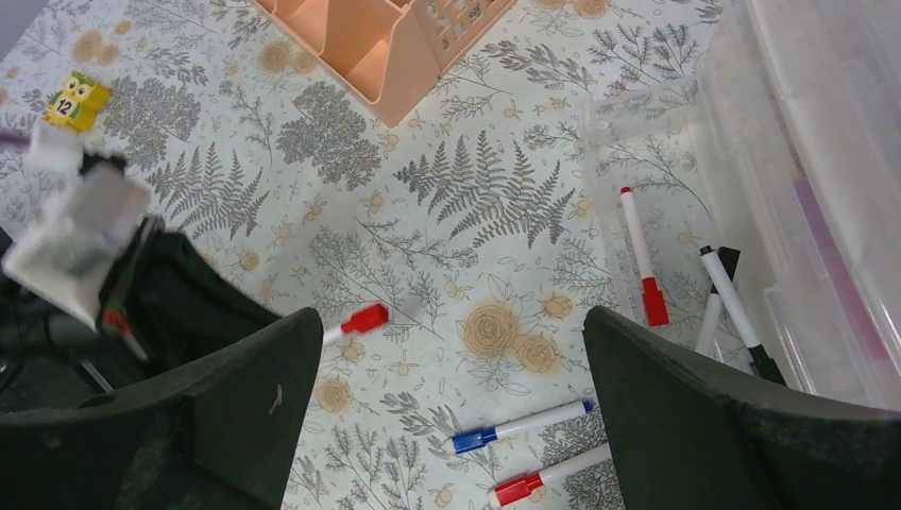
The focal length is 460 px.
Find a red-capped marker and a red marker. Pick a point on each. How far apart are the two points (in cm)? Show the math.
Red-capped marker: at (655, 305), depth ≈ 32.1 cm
Red marker: at (514, 489), depth ≈ 32.1 cm
Offset in the image plane ≈ 16.2 cm
Depth offset = 32.1 - 32.1 = 0.0 cm
Distance = √(offset in the image plane² + depth offset²) = √(16.2² + 0.0²) = 16.2 cm
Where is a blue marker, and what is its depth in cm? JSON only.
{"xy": [468, 441], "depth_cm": 33.6}
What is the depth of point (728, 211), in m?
0.34
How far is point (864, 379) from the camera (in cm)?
19.6
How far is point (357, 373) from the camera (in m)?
0.38
